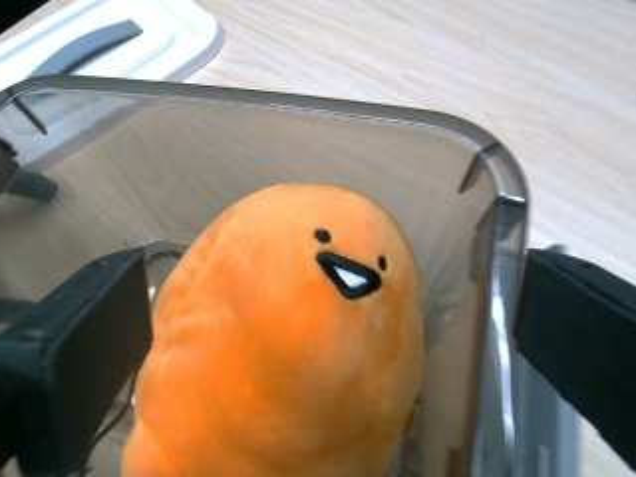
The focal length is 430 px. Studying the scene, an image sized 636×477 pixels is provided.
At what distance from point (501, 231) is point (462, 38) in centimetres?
28.3

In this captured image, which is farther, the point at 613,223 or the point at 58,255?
the point at 58,255

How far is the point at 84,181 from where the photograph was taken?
0.286 m

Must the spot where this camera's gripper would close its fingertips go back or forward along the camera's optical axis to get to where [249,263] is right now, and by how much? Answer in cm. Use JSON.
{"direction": "forward", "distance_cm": 4.2}

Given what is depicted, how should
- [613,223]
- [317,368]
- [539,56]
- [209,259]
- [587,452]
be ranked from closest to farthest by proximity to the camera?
[317,368]
[209,259]
[587,452]
[613,223]
[539,56]

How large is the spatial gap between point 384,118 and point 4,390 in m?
0.144

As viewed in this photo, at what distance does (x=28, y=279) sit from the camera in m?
0.298

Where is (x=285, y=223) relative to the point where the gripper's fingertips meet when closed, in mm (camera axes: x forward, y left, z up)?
(48, 15, 12)

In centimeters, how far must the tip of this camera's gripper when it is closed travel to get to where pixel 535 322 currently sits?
4.9

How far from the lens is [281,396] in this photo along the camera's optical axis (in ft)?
0.458

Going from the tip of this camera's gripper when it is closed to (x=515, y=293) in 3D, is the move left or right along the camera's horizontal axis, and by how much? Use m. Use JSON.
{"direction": "right", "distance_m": 0.056}

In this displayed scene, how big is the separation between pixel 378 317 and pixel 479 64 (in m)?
0.276

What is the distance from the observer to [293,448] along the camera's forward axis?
0.461ft

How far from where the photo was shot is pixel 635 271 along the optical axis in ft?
0.862

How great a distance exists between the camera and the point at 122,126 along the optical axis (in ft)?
0.705

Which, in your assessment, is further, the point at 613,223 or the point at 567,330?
the point at 613,223

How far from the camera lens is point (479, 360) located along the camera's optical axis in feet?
0.411

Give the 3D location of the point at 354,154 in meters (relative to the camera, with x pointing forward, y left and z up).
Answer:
(0.184, -0.015, 0.036)

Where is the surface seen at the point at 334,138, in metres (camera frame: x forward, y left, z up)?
(0.180, -0.007, 0.042)

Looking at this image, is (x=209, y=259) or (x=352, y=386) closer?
(x=352, y=386)

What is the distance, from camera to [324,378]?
0.141 m

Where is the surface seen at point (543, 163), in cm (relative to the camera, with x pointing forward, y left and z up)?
(30.2, -15.3, 5.1)

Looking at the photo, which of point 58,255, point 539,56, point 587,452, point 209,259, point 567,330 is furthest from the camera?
point 539,56

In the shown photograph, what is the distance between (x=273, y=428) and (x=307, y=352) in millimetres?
27

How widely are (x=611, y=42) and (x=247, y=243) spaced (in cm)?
35.2

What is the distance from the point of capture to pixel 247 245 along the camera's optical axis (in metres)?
0.159

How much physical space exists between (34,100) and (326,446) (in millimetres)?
208
